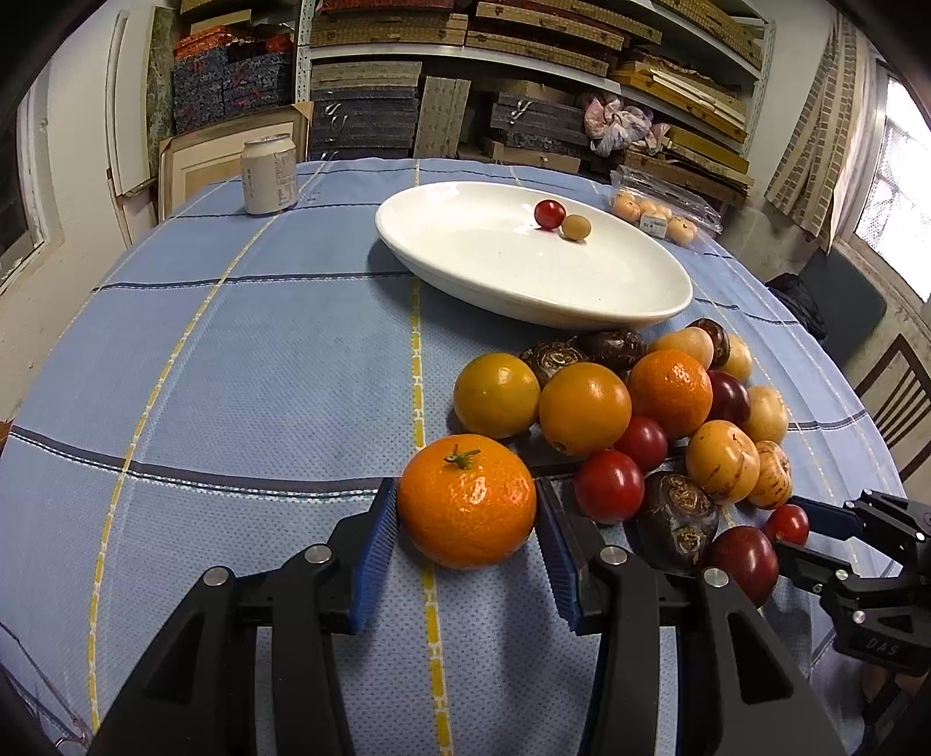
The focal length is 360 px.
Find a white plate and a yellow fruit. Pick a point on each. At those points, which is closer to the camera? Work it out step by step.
White plate: at (473, 240), depth ≈ 28.8 cm
Yellow fruit: at (496, 395), depth ≈ 14.2 cm
Compare the depths: 14.2 < 28.8
Closer: yellow fruit
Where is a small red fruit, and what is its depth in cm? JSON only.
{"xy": [609, 478], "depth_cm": 12.9}
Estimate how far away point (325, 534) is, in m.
0.123
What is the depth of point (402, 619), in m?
0.107
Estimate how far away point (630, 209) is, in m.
0.423
